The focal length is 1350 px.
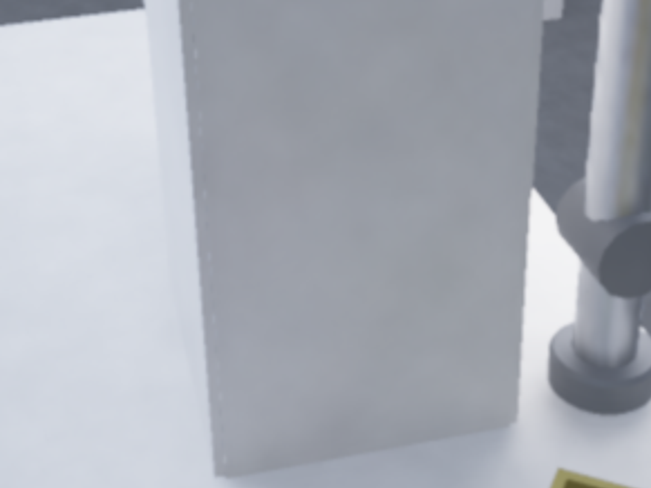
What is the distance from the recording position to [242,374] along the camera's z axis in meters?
0.982

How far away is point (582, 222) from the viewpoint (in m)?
1.019

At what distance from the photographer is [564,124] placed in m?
2.871

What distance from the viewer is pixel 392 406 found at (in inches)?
40.62

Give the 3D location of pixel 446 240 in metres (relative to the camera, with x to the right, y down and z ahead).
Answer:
(0.086, -0.003, 0.960)

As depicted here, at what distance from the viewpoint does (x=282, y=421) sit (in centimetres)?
101.5

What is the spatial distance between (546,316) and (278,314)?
0.323m

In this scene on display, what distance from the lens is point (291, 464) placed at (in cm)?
103.9

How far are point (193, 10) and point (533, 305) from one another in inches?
19.92

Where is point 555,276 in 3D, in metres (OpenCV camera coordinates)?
(0.212, 0.030, 1.240)

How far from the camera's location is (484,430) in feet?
3.503

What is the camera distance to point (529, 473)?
40.48 inches

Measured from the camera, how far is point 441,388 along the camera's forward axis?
1.034 meters

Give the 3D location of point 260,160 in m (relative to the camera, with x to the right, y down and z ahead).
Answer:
(-0.043, -0.055, 0.890)
